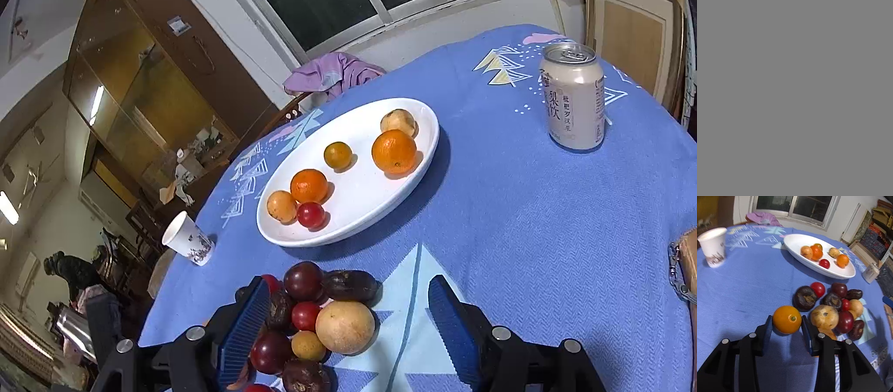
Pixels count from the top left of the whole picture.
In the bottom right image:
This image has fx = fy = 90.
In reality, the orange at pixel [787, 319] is 0.036 metres wide.
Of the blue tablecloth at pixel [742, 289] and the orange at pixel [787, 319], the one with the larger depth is the blue tablecloth.
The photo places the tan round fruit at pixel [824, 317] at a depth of 0.123 metres.
